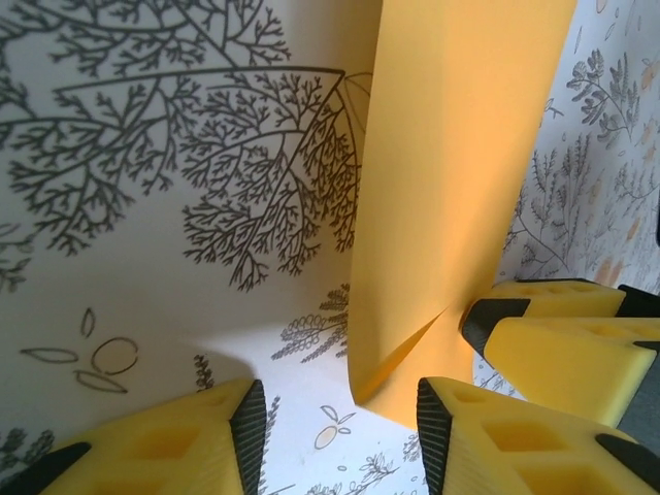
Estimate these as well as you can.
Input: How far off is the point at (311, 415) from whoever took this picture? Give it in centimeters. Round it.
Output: 11 centimeters
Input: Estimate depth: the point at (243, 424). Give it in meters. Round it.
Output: 0.08 meters
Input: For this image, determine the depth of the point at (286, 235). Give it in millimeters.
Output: 85 millimeters
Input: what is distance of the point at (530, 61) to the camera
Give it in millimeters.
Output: 117 millimeters
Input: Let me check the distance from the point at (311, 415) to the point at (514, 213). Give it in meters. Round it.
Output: 0.11 meters
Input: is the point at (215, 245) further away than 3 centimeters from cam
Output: yes
